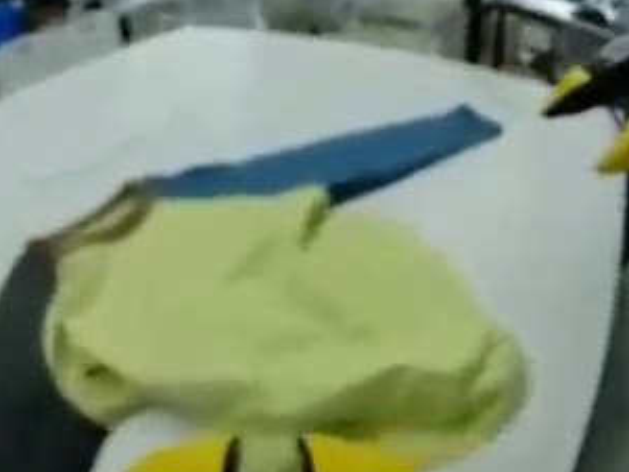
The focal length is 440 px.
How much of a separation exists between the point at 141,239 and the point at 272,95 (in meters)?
0.385

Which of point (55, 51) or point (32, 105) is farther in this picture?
point (55, 51)

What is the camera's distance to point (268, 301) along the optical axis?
298 mm

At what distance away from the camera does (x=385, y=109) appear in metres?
0.610

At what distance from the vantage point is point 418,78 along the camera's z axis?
0.741 m

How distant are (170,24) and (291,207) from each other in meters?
2.388

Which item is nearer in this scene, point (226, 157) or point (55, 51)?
point (226, 157)

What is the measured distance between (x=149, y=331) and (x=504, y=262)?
11.01 inches

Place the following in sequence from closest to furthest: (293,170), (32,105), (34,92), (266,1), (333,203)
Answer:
(333,203) < (293,170) < (32,105) < (34,92) < (266,1)

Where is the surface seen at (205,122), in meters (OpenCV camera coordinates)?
(-0.147, -0.158, 0.587)

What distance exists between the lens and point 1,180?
48.6cm

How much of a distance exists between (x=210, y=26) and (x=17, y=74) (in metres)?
1.117

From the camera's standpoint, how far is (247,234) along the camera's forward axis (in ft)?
1.184

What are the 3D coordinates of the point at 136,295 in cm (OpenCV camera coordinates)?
(-13.1, 4.4, 30.9)

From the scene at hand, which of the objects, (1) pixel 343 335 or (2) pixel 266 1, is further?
(2) pixel 266 1

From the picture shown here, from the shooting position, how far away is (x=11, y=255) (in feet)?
1.174

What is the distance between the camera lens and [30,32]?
186.2 cm

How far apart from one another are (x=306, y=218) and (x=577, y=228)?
269 millimetres

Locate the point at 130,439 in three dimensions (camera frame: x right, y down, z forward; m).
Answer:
(-0.104, 0.118, 0.222)

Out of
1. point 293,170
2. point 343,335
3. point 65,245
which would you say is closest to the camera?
point 343,335

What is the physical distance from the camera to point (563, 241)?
371mm

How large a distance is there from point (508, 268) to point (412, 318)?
0.110 metres

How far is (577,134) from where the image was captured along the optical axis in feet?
1.866
